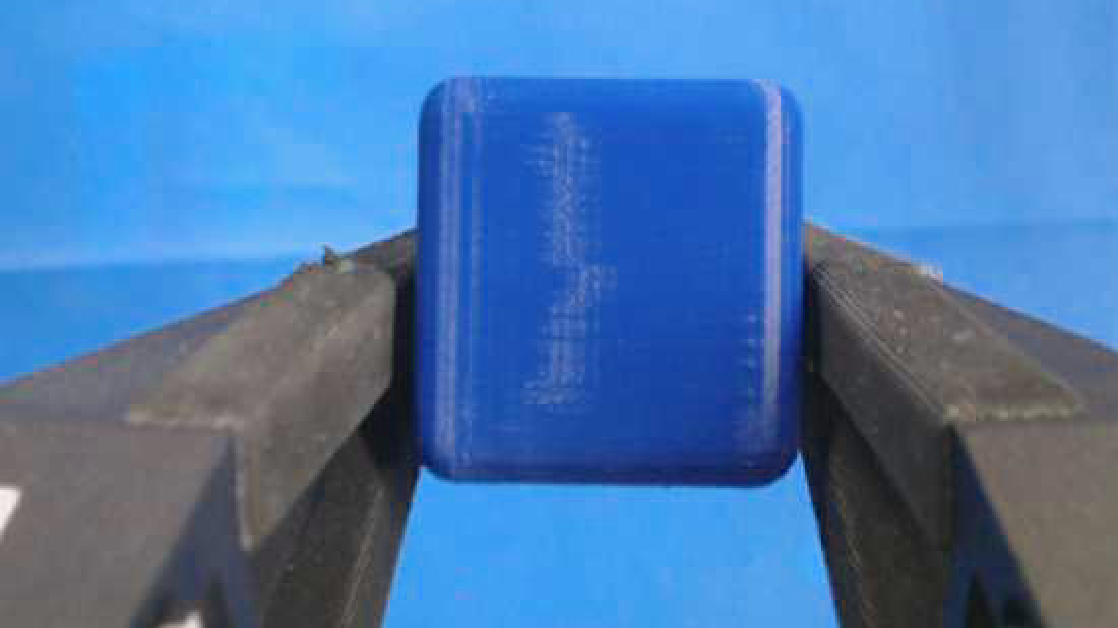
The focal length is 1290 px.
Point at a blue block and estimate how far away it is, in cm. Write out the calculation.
Pixel: (608, 281)
Endpoints: (606, 482), (612, 80)
Size in pixels = √((612 − 606)² + (482 − 80)²) = 402 px
True size ≈ 4.0 cm
Depth = focal length × true size / size in pixels = 1290 × 4.0 / 402 = 12.8 cm
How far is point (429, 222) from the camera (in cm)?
12.9
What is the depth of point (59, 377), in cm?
10.2
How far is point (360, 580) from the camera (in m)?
0.126
